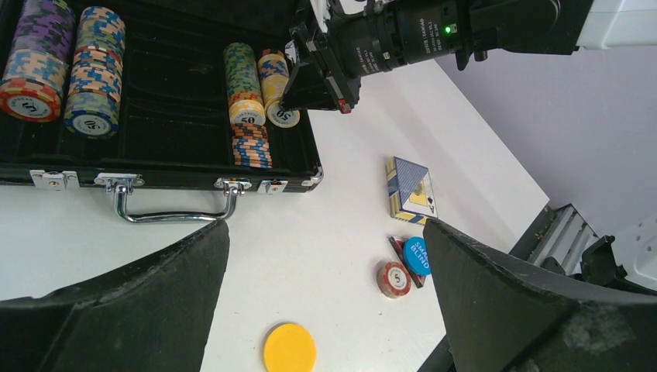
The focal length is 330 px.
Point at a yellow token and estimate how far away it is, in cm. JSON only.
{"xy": [290, 352], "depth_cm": 30.1}
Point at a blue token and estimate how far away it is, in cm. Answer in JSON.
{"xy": [416, 257], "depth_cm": 41.2}
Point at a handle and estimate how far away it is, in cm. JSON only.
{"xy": [119, 186], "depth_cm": 27.3}
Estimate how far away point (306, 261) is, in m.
0.36
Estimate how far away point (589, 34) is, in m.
0.23
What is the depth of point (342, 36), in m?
0.30
